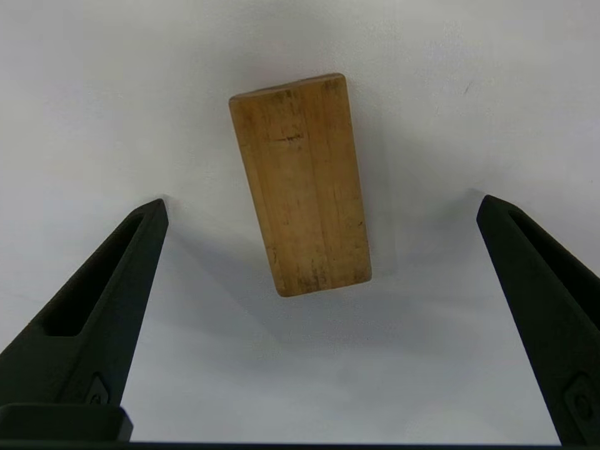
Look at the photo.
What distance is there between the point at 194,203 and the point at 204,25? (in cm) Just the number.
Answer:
5.9
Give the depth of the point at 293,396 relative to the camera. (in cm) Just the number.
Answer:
19.1
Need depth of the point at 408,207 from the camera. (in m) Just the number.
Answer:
0.153
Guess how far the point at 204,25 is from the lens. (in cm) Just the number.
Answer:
12.3
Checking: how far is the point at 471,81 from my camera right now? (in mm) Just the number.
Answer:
136
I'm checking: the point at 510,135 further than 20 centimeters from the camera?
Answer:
No
